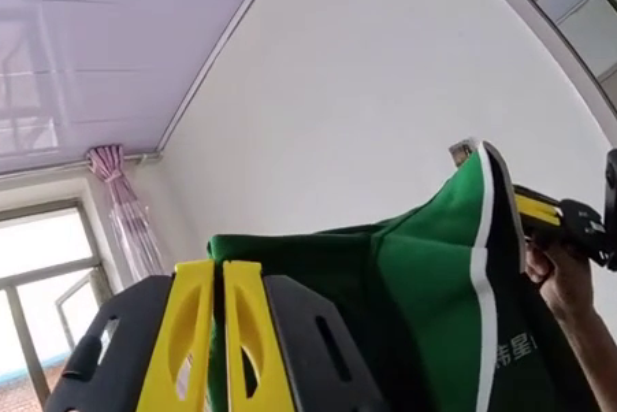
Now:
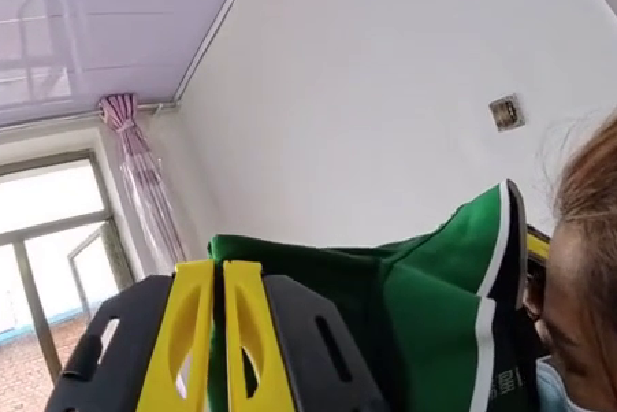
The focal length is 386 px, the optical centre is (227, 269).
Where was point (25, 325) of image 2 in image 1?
[15, 370]
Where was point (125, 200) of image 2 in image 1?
[114, 246]
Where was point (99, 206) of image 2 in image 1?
[87, 252]
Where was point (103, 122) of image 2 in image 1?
[91, 172]
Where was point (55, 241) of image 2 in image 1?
[45, 287]
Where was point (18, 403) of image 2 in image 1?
out of view
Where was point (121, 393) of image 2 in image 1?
on the gripper
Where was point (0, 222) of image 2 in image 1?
out of view
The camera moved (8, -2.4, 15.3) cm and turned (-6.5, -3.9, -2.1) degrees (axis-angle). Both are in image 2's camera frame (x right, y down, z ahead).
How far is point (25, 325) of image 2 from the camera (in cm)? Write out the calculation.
Match in image 1: (15, 370)
Lens distortion: too large to triangulate
Depth by eye: about 243.0 cm
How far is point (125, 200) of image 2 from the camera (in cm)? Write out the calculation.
Match in image 1: (114, 246)
Lens distortion: small
With the camera's turn undone = (114, 246) rotated by (6.5, 3.9, 2.1) degrees = (142, 199)
Disparity in x = 142 - 125 = 17 px
Pixels from centre = 142 - 227 = -85 px
Depth = (focal length * move right - pixels from centre * move ahead) / disparity = (386 * 8 - (-85) * 15.3) / 17 = (3088 - (-1300.5)) / 17 = 4388.5 / 17 = 258.1 cm
